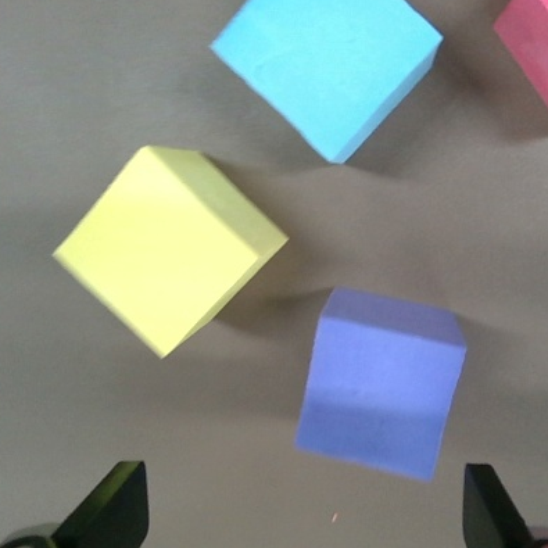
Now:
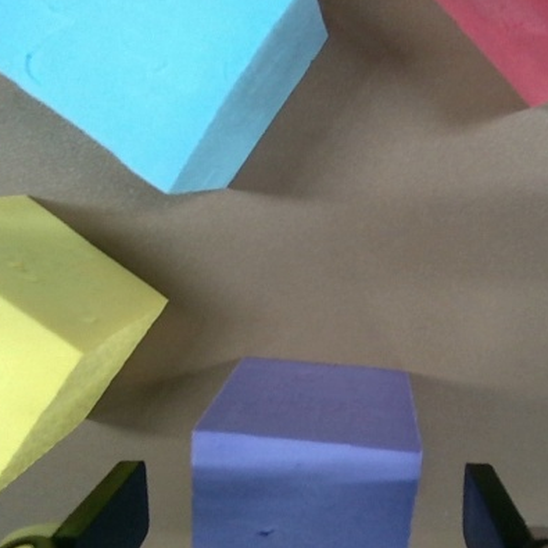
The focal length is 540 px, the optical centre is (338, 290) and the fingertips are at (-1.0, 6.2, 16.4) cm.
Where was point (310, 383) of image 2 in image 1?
[386, 307]
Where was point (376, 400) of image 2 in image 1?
[433, 321]
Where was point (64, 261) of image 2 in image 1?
[233, 199]
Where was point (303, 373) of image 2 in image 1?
[380, 301]
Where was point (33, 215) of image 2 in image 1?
[209, 165]
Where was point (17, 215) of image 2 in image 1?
[202, 163]
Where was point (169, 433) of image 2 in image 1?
[272, 337]
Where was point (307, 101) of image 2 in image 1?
[409, 110]
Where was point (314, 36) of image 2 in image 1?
[426, 69]
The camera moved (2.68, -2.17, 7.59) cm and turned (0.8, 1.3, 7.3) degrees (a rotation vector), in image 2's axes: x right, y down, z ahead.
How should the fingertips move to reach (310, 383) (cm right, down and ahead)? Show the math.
Match in image 1: (386, 307)
Lens distortion: small
With the camera's turn undone = (386, 307) rotated by (-0.8, -1.3, -7.3) degrees = (376, 309)
Disparity in y = 309 - 383 = -74 px
Pixels from centre = 309 - 290 = 19 px
Depth = (focal length × move down - pixels from centre × move ahead) / disparity = (540 × (-2.17) - 19 × 7.59) / (-74) = (-1171.8 - 144.21) / (-74) = -1316.01 / (-74) = 17.8 cm
Right of the camera = (x - centre x) × depth / focal length = (310 - 338) × 17.8 / 540 = -0.9 cm
Down from the camera = (y - centre y) × depth / focal length = (383 - 290) × 17.8 / 540 = 3.1 cm
From the fingertips = (right, down, depth) - fingertips = (-0.9, 3.1, 17.8) - (-1.0, 6.2, 16.4) = (0.1, -3.1, 1.4) cm
Between the fingers? no
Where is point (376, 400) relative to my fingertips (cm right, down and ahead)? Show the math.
Match in image 1: (433, 321)
Lens distortion: small
With the camera's turn undone = (433, 321) rotated by (-0.8, -1.3, -7.3) degrees = (424, 317)
Disparity in y = 317 - 400 = -83 px
Pixels from centre = 317 - 290 = 27 px
Depth = (focal length × move down - pixels from centre × move ahead) / disparity = (540 × (-2.17) - 27 × 7.59) / (-83) = (-1171.8 - 204.93) / (-83) = -1376.73 / (-83) = 16.6 cm
Right of the camera = (x - centre x) × depth / focal length = (376 - 338) × 16.6 / 540 = 1.2 cm
Down from the camera = (y - centre y) × depth / focal length = (400 - 290) × 16.6 / 540 = 3.4 cm
From the fingertips = (right, down, depth) - fingertips = (1.2, 3.4, 16.6) - (-1.0, 6.2, 16.4) = (2.2, -2.8, 0.2) cm
Between the fingers? no
